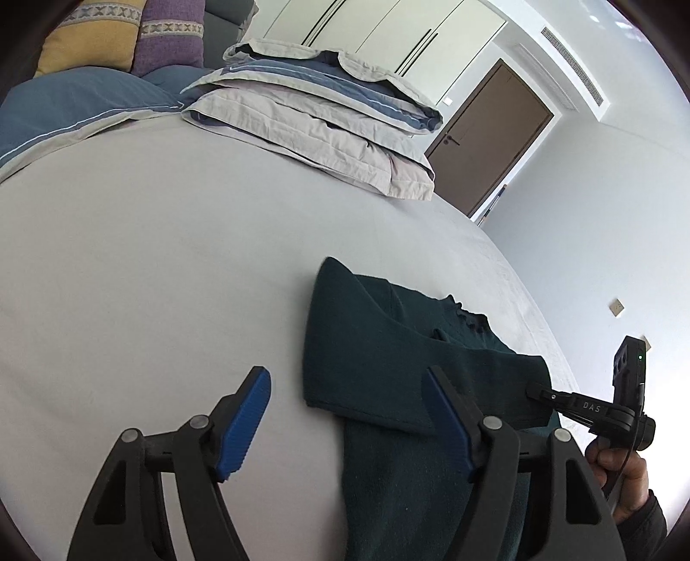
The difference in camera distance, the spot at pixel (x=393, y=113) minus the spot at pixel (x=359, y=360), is 373 mm.
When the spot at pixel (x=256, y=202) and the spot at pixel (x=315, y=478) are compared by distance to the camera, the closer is the spot at pixel (x=315, y=478).
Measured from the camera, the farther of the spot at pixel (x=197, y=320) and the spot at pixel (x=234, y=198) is the spot at pixel (x=234, y=198).
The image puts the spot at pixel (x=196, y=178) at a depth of 315 mm.
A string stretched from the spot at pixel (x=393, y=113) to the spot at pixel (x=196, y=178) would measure 553 mm.
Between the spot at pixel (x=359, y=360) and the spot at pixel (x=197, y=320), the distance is 137 mm.
